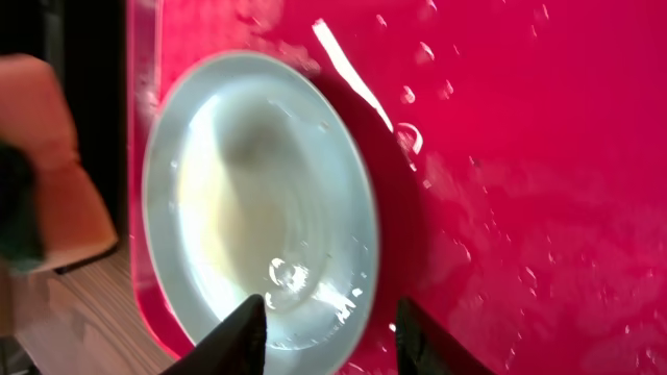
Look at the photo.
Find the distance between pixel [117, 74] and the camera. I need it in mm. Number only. 295
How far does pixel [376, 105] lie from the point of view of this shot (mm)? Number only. 154
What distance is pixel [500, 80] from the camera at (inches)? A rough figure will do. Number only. 5
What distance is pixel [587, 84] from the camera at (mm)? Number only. 110
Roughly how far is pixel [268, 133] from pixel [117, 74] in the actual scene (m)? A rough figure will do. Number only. 0.20
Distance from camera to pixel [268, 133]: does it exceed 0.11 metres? yep
